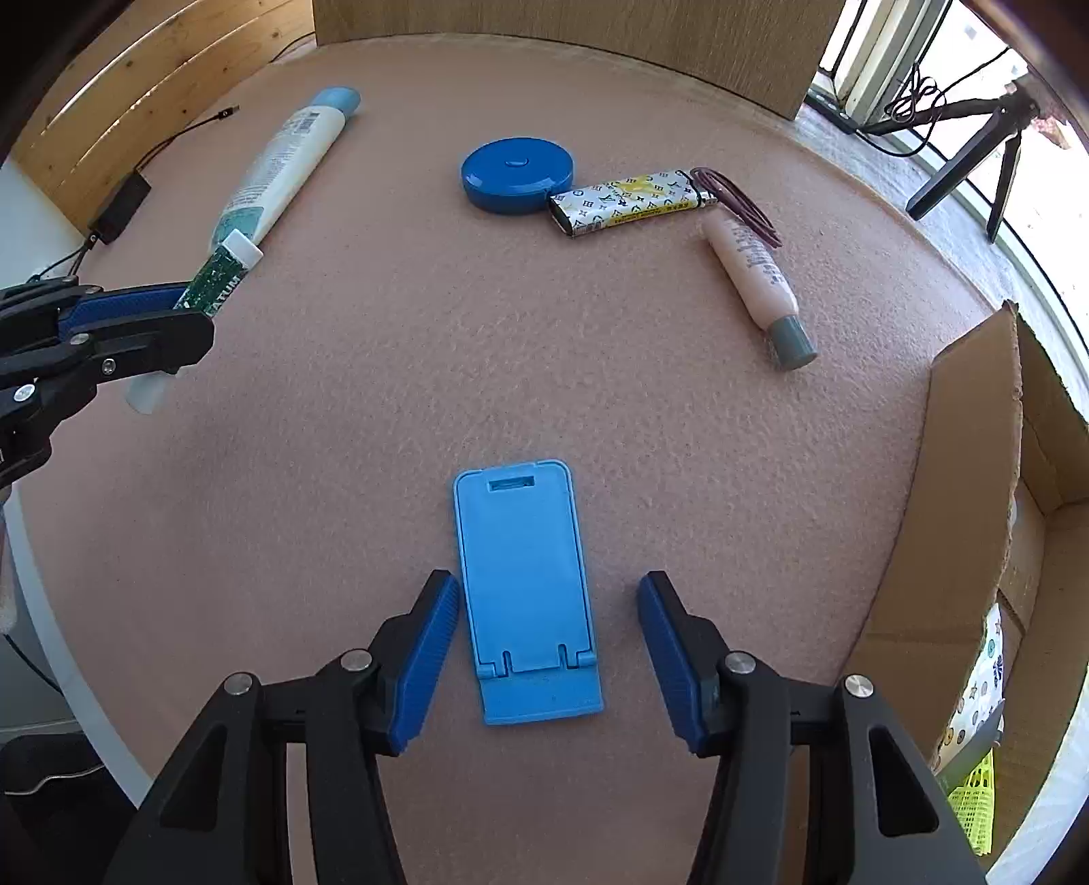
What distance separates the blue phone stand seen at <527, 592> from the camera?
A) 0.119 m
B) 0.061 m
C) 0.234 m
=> A
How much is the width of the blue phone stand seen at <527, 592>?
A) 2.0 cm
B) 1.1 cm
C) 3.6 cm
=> C
